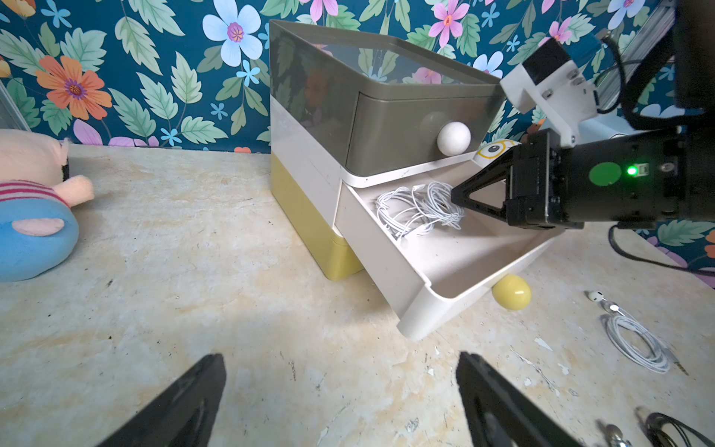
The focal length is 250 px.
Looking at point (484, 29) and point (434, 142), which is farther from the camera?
point (484, 29)

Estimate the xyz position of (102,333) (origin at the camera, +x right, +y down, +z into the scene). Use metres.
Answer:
(-0.223, 0.094, 0.229)

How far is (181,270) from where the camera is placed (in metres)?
0.287

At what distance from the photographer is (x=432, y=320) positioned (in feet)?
0.583

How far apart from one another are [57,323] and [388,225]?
32.2 cm

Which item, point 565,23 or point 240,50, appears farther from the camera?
point 565,23

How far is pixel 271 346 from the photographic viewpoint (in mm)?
248

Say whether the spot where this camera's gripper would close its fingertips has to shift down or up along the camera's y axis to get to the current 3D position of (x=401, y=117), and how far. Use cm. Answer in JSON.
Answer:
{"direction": "up", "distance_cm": 13.0}

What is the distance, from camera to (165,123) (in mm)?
454

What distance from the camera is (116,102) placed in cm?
41.9

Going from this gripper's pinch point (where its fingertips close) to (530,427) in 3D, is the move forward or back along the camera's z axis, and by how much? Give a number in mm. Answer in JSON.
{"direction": "back", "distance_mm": 42}

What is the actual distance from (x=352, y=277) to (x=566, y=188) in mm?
227

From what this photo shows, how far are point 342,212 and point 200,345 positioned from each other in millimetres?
179

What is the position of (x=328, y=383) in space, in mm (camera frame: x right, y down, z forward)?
(-16, 139, 235)

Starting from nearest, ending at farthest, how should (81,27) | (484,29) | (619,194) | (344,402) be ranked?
(619,194)
(344,402)
(81,27)
(484,29)

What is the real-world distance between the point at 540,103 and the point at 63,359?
44.3 centimetres

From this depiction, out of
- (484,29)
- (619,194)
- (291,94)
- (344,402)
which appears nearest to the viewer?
(619,194)

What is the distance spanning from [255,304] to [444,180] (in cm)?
26.3

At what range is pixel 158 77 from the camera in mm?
412

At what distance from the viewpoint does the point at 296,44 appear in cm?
23.7

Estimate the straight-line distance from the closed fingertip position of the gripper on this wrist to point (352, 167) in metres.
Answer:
0.155

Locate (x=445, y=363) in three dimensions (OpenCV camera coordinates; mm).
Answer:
(108, 140, 269)

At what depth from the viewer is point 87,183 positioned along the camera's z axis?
10.98 inches

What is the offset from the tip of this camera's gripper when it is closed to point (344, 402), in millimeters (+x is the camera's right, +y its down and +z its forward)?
(-1, 100, 131)

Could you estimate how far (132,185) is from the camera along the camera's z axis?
37.0 cm

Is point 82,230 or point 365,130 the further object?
point 82,230

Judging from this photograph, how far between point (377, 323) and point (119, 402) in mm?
234
